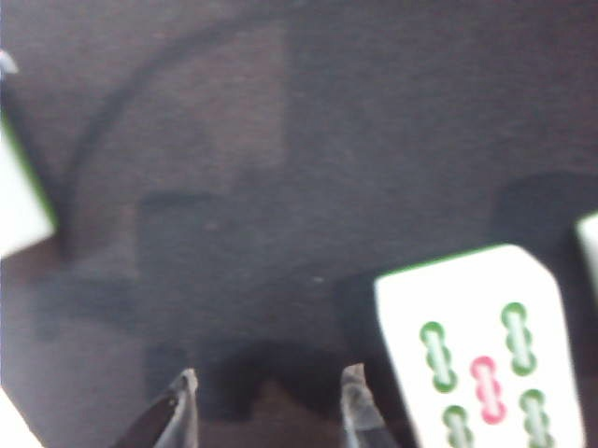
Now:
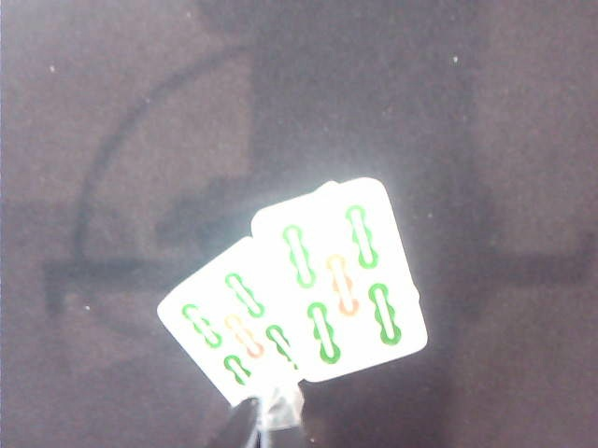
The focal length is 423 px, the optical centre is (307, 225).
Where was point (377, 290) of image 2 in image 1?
moved
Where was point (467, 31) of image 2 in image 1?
out of view
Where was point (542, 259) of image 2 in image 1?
out of view
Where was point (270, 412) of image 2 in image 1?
on the gripper
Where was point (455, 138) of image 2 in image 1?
out of view
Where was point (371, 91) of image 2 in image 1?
out of view
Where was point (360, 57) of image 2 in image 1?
out of view
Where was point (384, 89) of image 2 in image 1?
out of view
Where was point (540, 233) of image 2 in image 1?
out of view
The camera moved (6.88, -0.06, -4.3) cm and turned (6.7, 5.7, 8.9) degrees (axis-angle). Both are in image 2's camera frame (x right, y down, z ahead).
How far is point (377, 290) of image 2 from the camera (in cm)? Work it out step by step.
Same point in image 1: it moved, so can't triangulate
Estimated depth ≈ 10.4 cm
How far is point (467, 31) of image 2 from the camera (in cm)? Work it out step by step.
Same point in image 1: out of view, so can't triangulate
Estimated depth ≈ 13.8 cm
